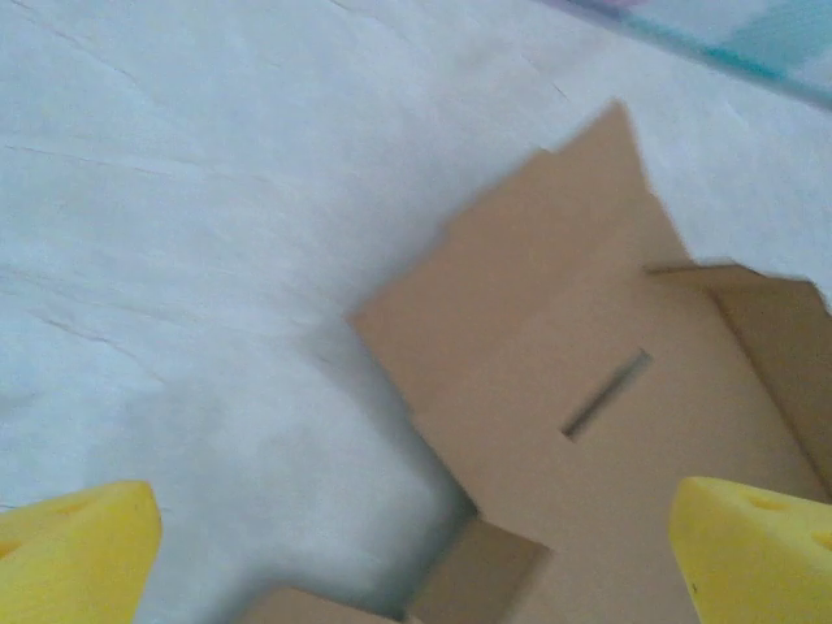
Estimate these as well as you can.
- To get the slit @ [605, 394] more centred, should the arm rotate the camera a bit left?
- no
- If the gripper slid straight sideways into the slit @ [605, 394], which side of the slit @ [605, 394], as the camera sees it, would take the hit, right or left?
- left
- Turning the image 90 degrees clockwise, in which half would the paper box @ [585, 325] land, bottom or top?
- bottom
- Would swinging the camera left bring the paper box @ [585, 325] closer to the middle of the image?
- no
